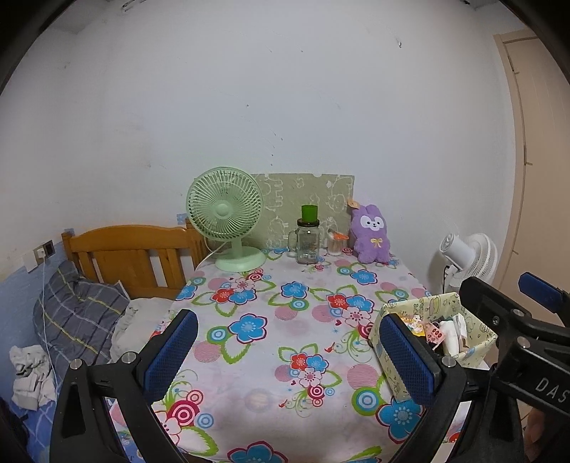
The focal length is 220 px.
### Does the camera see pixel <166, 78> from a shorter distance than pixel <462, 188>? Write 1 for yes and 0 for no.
1

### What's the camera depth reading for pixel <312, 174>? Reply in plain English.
Pixel <312, 174> is at a depth of 74.7 centimetres.

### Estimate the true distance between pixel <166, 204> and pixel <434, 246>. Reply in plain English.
A straight line from pixel <166, 204> to pixel <434, 246> would be 118.4 centimetres long.

